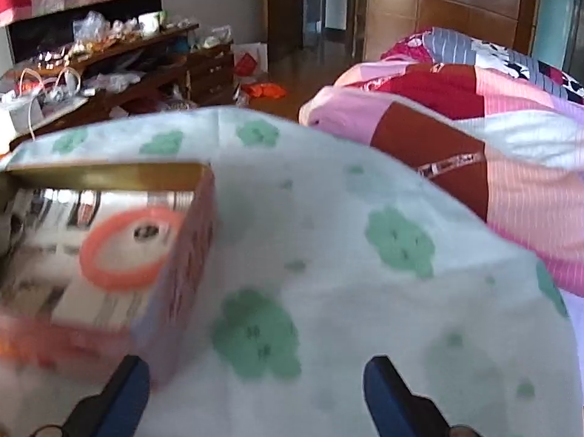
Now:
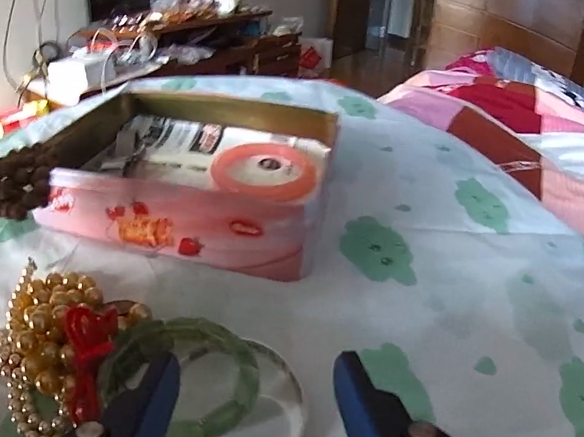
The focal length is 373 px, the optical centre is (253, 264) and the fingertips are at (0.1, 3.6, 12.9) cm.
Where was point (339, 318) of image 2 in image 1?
[202, 433]
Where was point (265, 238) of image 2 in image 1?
[103, 357]
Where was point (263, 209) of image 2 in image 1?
[93, 332]
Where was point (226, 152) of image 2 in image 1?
[99, 227]
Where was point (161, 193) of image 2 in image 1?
[5, 316]
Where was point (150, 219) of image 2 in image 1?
[3, 341]
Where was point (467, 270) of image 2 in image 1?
[373, 344]
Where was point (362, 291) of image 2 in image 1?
[231, 396]
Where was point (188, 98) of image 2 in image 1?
[62, 167]
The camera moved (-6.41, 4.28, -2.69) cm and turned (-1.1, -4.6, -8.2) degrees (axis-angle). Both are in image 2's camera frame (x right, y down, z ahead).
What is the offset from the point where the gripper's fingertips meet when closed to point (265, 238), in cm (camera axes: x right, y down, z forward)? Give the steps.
Same point in image 1: (103, 357)
Lens distortion: too large to triangulate
Depth by eye: about 18.4 cm
Right of the camera = (x - centre x) * depth / focal length = (265 - 253) * 18.4 / 373 = 0.6 cm
Down from the camera = (y - centre y) * depth / focal length = (238 - 264) * 18.4 / 373 = -1.3 cm
Offset = (right, down, depth) - fingertips = (0.6, -1.3, 18.4) - (0.1, 3.6, 12.9) = (0.5, -4.9, 5.5) cm
Is that point where the fingertips would close? no
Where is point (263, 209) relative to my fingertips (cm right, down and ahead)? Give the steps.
Same point in image 1: (93, 332)
Lens distortion: too large to triangulate
Depth by eye: about 17.3 cm
Right of the camera = (x - centre x) * depth / focal length = (263 - 253) * 17.3 / 373 = 0.5 cm
Down from the camera = (y - centre y) * depth / focal length = (209 - 264) * 17.3 / 373 = -2.6 cm
Offset = (right, down, depth) - fingertips = (0.5, -2.6, 17.3) - (0.1, 3.6, 12.9) = (0.4, -6.2, 4.4) cm
Is that point where the fingertips would close? no
